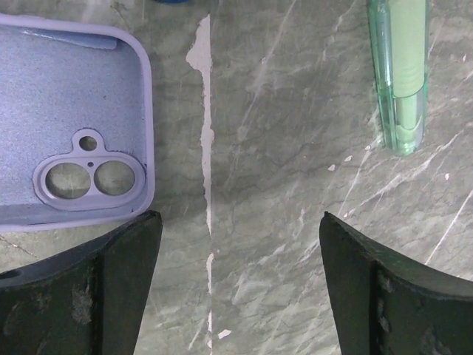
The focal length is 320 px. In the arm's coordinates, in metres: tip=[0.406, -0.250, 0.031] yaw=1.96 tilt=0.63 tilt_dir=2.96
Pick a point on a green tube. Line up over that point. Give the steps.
Green tube: pixel (397, 16)
Where the gripper would land: (229, 203)
Error right in the image ≈ 0.074 m
Error up in the image ≈ 0.088 m
Image right, in the arm's axes = (cos(yaw), sin(yaw)) = (cos(1.96), sin(1.96)) = (-0.379, 0.925)
Image up, in the arm's axes = (-sin(yaw), cos(yaw)) = (-0.925, -0.379)
Move = error right * image right + error up * image up = 0.074 * (-0.379, 0.925) + 0.088 * (-0.925, -0.379) = (-0.109, 0.035) m
Target = tip + move = (0.406, -0.250) + (-0.109, 0.035) = (0.297, -0.215) m
Distance to move = sqrt((-0.109)^2 + 0.035^2) = 0.114 m
Lined up before moving (within 0.02 m)? 0.114 >= 0.02, so no
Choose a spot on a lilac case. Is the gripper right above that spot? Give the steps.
Lilac case: pixel (47, 118)
Where the gripper would land: (229, 203)
Error right in the image ≈ -0.072 m
Error up in the image ≈ 0.049 m
Image right, in the arm's axes = (cos(yaw), sin(yaw)) = (cos(1.96), sin(1.96)) = (-0.379, 0.925)
Image up, in the arm's axes = (-sin(yaw), cos(yaw)) = (-0.925, -0.379)
Move = error right * image right + error up * image up = -0.072 * (-0.379, 0.925) + 0.049 * (-0.925, -0.379) = (-0.018, -0.085) m
Target = tip + move = (0.406, -0.250) + (-0.018, -0.085) = (0.388, -0.335) m
Distance to move = sqrt((-0.018)^2 + (-0.085)^2) = 0.087 m
Lined up (within 0.02 m)? 0.087 >= 0.02, so no
